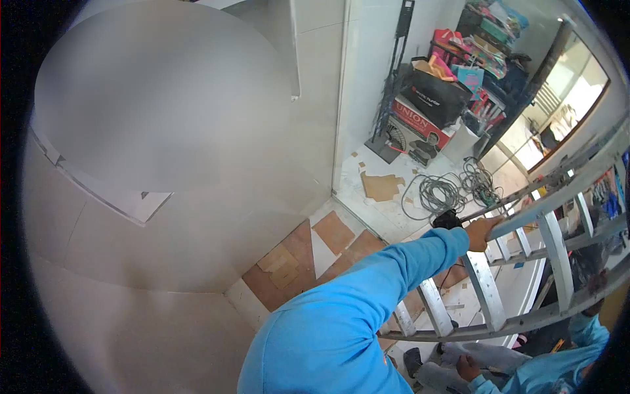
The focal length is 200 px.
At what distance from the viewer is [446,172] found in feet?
5.512

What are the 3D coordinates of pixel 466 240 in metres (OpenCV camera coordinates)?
(0.298, 0.105, 0.374)

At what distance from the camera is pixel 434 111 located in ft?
3.933

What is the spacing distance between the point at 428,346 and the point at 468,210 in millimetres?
1190

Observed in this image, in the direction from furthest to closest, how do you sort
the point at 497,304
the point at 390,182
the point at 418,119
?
the point at 390,182
the point at 418,119
the point at 497,304

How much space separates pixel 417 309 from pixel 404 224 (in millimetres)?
660

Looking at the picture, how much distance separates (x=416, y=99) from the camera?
1197 mm

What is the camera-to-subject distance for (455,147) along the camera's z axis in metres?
1.720

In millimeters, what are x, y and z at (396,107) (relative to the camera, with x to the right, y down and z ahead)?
(475, -643, 1368)

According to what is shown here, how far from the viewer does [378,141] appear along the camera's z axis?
172.5 cm

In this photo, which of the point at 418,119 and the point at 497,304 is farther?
the point at 418,119

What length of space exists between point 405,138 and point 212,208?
1.491 meters

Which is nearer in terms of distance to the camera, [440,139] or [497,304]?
[497,304]

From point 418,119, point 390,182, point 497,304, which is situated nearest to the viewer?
point 497,304

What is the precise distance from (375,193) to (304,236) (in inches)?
24.12

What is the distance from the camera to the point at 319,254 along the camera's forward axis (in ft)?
4.372

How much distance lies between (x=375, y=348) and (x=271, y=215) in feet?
3.939

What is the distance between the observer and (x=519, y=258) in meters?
0.768

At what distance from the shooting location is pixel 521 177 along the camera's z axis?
1.881 meters

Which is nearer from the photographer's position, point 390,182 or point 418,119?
point 418,119

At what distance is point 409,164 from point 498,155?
4.122 ft

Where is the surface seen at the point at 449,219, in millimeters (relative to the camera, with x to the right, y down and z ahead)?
(911, 207, 1401)

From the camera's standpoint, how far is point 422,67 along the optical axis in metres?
1.034
